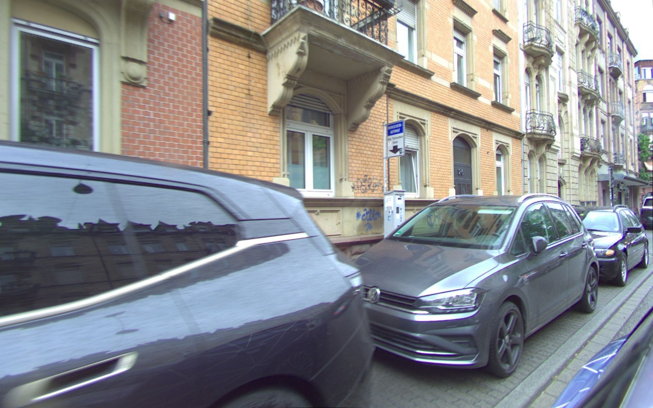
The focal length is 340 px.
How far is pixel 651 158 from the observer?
155ft

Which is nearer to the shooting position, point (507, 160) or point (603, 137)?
point (507, 160)

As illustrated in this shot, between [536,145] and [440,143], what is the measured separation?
747cm

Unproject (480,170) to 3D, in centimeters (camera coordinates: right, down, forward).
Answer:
(547, -97, 1163)

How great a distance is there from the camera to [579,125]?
1867cm

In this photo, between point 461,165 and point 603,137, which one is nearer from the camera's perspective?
point 461,165

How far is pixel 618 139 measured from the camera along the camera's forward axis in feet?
86.1

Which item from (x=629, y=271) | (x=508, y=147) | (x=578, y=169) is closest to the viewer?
(x=629, y=271)

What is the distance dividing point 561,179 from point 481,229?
16.3 m

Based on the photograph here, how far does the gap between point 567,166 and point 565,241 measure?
1725 cm

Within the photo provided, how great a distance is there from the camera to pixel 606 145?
79.1 ft

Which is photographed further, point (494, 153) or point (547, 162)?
point (547, 162)

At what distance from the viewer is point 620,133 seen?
26486 mm

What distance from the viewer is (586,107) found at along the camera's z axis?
2072cm

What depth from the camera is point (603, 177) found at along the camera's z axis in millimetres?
21844

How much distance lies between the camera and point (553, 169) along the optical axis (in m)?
15.9

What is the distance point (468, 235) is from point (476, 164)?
283 inches

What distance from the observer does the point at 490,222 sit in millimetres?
5563

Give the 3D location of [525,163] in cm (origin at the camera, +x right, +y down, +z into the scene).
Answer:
(823, -142, 1366)

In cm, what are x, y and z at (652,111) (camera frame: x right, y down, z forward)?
(4678, -1212, 4785)

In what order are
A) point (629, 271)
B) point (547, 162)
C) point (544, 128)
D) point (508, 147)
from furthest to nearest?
point (547, 162)
point (544, 128)
point (508, 147)
point (629, 271)

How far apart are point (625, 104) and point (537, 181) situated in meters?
18.4

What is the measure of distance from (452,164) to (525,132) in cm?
569
